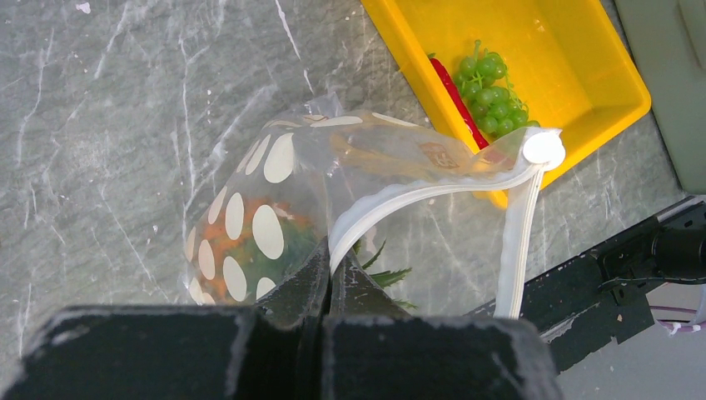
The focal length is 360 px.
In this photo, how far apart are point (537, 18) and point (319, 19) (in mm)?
284

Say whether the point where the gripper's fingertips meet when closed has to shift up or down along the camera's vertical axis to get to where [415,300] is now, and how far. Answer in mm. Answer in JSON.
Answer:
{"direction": "down", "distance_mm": 90}

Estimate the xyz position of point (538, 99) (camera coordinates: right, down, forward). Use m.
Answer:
(0.235, -0.129, 0.450)

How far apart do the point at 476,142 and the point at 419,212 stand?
9.9cm

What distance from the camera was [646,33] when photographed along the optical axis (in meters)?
0.46

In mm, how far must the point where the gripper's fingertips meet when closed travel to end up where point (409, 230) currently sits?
260

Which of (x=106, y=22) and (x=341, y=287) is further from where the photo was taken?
(x=106, y=22)

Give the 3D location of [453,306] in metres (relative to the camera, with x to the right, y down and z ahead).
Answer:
(0.115, 0.117, 0.405)

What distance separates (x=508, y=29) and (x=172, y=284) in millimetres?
483

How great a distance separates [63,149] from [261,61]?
7.97 inches

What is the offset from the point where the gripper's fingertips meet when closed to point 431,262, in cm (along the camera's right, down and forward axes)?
(9.5, 5.0, 25.4)

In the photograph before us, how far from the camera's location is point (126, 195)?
336mm

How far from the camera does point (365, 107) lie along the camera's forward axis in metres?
0.40

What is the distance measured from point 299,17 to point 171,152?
19.7 centimetres

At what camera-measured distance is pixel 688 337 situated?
47.9 centimetres

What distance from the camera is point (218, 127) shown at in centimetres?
36.0

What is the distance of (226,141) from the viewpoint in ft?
1.18

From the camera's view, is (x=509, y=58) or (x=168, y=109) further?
(x=509, y=58)

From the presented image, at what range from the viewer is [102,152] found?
0.33 meters

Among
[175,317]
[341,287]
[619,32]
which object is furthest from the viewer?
[619,32]

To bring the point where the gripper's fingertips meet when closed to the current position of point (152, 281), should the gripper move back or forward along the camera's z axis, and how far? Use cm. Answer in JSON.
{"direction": "forward", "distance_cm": 18.6}

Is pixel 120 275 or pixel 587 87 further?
pixel 587 87

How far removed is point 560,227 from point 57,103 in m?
0.56

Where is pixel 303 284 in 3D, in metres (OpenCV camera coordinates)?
(-0.013, 0.021, 0.094)

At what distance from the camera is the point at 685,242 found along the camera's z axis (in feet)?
1.41

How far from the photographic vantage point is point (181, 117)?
1.156 ft

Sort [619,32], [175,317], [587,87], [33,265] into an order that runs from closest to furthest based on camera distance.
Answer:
[175,317]
[33,265]
[587,87]
[619,32]
